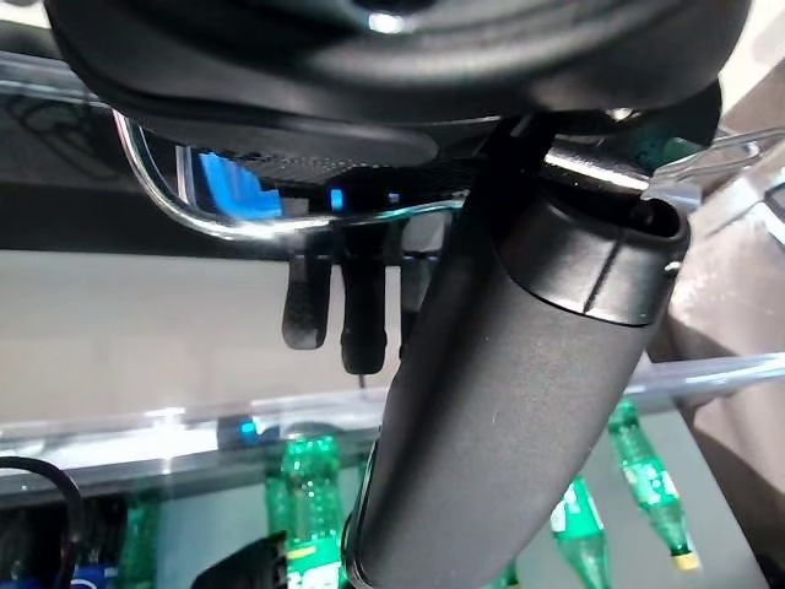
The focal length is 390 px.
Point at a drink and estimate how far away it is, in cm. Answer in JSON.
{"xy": [577, 524], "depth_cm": 45.3}
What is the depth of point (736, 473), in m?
0.96
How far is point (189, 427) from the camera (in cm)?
35.6
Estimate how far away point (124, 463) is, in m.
0.34
